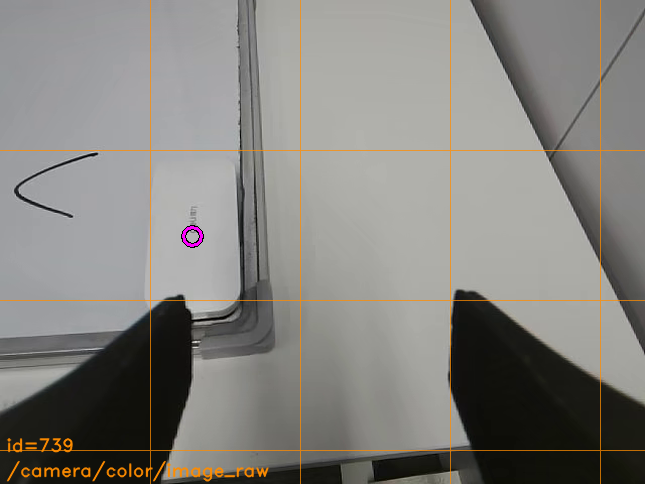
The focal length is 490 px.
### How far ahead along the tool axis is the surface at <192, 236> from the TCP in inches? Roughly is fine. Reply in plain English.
8 inches forward.

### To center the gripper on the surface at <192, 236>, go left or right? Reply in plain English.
Left, as far as I can tell.

